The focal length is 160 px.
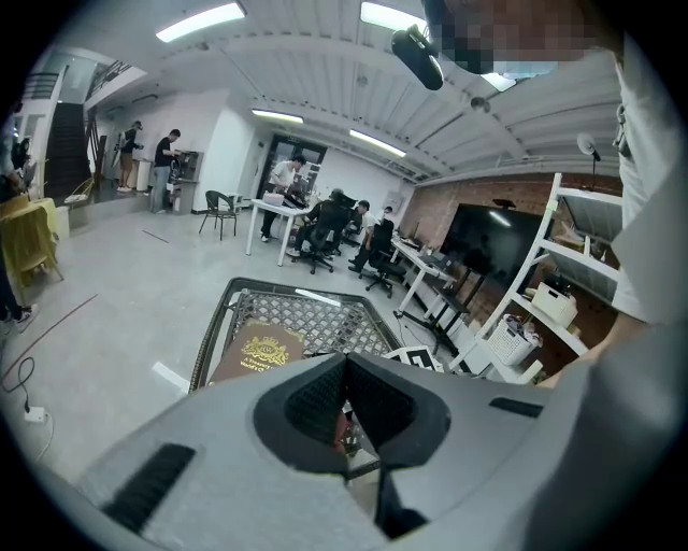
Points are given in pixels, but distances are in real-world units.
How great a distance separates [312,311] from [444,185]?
4030 mm

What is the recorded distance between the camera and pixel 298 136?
3712 millimetres

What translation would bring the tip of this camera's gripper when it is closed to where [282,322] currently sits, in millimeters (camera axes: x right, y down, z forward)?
(-197, 100, 365)

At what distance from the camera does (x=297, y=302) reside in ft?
1.929

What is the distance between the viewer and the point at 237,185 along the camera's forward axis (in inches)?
137.74

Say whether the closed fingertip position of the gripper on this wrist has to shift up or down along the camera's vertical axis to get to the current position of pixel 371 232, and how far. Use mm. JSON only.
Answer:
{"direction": "up", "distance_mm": 705}

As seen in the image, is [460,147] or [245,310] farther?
[460,147]

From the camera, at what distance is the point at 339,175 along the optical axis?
4328 mm

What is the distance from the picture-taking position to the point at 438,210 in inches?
119.46

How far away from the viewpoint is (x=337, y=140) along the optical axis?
3.758 m

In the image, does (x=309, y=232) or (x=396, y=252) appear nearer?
(x=309, y=232)

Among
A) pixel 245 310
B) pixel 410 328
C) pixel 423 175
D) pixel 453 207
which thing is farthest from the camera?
pixel 423 175

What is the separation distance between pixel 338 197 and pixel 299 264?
1112mm

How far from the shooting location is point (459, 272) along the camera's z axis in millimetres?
2014

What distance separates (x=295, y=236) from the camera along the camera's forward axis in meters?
2.849

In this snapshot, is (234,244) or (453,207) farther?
(453,207)

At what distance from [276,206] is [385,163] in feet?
12.295

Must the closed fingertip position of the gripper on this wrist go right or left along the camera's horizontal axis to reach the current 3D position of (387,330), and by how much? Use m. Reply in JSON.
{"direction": "right", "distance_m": 0.173}

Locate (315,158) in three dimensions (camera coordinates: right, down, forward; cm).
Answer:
(-81.8, -343.4, 423.0)

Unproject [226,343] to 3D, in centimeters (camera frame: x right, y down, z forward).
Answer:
(-28.3, 17.2, 32.5)

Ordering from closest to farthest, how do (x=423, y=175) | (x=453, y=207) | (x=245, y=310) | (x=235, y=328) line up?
(x=235, y=328)
(x=245, y=310)
(x=453, y=207)
(x=423, y=175)

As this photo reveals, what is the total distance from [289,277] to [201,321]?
1125 mm

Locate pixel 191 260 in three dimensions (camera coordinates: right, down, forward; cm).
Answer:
(-170.5, -13.7, 143.4)

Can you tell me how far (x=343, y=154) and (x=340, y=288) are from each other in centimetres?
420.7

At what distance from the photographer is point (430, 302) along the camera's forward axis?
7.768 ft

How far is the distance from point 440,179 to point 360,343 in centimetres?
407.9

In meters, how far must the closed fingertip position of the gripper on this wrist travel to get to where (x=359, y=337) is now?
0.470
